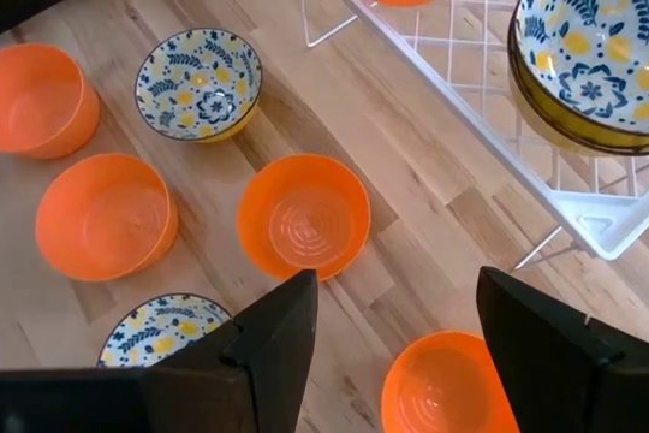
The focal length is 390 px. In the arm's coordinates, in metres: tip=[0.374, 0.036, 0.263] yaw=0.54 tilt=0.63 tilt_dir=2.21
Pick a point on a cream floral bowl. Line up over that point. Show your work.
Cream floral bowl: pixel (635, 60)
Going straight down, the gripper lands at: (398, 312)
Gap right in the image ≈ 0.148 m
Gap up in the image ≈ 0.146 m
Image right, in the arm's axes = (cos(yaw), sin(yaw)) = (cos(0.54), sin(0.54)) = (0.858, 0.514)
Image up, in the arm's axes = (-sin(yaw), cos(yaw)) = (-0.514, 0.858)
Move = gap right · image right + gap up · image up = 0.148 · (0.858, 0.514) + 0.146 · (-0.514, 0.858) = (0.052, 0.201) m
Target = tip + move = (0.374, 0.036) + (0.052, 0.201) = (0.426, 0.237) m
Distance to move = √(0.052² + 0.201²) = 0.208 m
Lined up before moving (within 0.02 m)? 0.208 ≥ 0.02, so no
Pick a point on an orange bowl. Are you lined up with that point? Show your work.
Orange bowl: pixel (303, 212)
Going straight down, the gripper lands at: (398, 312)
Gap right in the image ≈ -0.094 m
Gap up in the image ≈ 0.098 m
Image right, in the arm's axes = (cos(yaw), sin(yaw)) = (cos(0.54), sin(0.54)) = (0.858, 0.514)
Image up, in the arm's axes = (-sin(yaw), cos(yaw)) = (-0.514, 0.858)
Move = gap right · image right + gap up · image up = -0.094 · (0.858, 0.514) + 0.098 · (-0.514, 0.858) = (-0.131, 0.036) m
Target = tip + move = (0.374, 0.036) + (-0.131, 0.036) = (0.243, 0.072) m
Distance to move = √((-0.131)² + 0.036²) = 0.136 m
Lined up (within 0.02 m)? 0.136 ≥ 0.02, so no
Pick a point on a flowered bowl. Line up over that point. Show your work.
Flowered bowl: pixel (167, 324)
Going straight down, the gripper lands at: (398, 312)
Gap right in the image ≈ -0.208 m
Gap up in the image ≈ -0.013 m
Image right, in the arm's axes = (cos(yaw), sin(yaw)) = (cos(0.54), sin(0.54)) = (0.858, 0.514)
Image up, in the arm's axes = (-sin(yaw), cos(yaw)) = (-0.514, 0.858)
Move = gap right · image right + gap up · image up = -0.208 · (0.858, 0.514) + (-0.013) · (-0.514, 0.858) = (-0.172, -0.118) m
Target = tip + move = (0.374, 0.036) + (-0.172, -0.118) = (0.202, -0.082) m
Distance to move = √((-0.172)² + (-0.118)²) = 0.209 m
Lined up before moving (within 0.02 m)? 0.209 ≥ 0.02, so no
